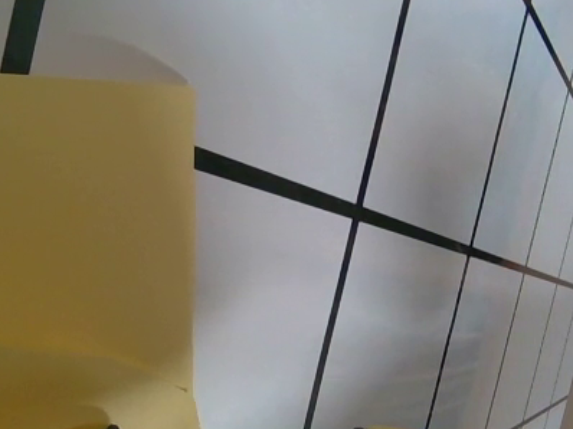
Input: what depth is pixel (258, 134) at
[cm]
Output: 11.4 cm
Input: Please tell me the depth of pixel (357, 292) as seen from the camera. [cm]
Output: 16.2 cm
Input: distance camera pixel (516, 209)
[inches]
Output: 11.1 in
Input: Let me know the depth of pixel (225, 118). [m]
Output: 0.106 m
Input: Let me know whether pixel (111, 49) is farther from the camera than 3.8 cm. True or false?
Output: True
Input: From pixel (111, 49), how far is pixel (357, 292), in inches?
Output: 4.0 in
